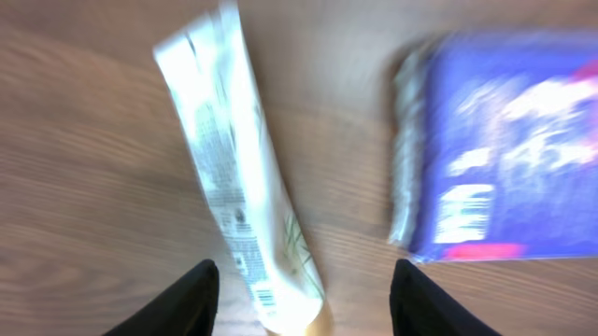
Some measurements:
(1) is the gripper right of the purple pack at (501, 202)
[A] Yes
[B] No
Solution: B
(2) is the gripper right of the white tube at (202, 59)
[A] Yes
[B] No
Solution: A
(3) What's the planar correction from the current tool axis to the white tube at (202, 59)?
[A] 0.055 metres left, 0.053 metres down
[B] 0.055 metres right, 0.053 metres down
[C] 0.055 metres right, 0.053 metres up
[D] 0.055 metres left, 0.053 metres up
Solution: D
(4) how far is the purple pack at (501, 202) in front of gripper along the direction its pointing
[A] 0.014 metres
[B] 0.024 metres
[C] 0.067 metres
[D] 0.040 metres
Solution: C
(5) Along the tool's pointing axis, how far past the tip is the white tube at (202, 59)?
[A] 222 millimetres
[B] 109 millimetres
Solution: B
